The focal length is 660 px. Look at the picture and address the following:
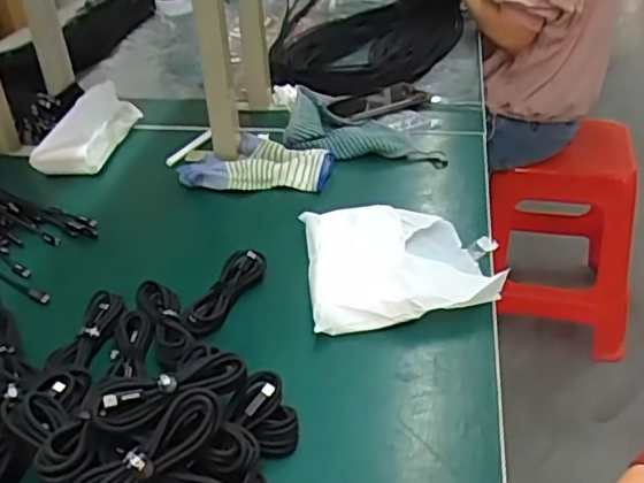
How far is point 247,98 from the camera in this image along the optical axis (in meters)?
1.015

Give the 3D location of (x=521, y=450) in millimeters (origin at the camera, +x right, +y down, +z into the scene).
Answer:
(418, 438, 1382)

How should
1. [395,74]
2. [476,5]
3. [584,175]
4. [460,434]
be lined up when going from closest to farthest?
[460,434] → [395,74] → [476,5] → [584,175]

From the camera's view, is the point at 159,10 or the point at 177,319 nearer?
the point at 177,319

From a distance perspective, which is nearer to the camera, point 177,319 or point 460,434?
point 460,434

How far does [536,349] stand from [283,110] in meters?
0.971

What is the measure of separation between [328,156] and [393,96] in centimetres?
29.9

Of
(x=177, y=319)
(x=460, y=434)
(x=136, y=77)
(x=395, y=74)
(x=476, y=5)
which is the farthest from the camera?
(x=136, y=77)

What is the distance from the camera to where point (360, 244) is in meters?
0.647

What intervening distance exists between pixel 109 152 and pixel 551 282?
149.7 cm

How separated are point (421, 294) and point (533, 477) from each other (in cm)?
94.0

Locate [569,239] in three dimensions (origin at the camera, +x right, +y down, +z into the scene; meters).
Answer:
(0.720, -0.005, 1.914)

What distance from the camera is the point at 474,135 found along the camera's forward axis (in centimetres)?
92.3

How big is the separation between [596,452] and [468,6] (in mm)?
950

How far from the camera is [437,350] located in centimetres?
56.2

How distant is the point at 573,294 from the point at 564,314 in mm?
58

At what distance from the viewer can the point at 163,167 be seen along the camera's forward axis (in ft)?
2.829

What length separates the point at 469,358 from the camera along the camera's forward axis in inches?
21.63

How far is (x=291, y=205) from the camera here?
2.553ft

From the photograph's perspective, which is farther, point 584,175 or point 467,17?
point 584,175

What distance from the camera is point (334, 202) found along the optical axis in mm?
794

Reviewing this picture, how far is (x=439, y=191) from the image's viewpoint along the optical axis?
78.1cm

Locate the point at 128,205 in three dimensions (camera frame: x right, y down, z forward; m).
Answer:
(-0.227, -0.042, 0.771)
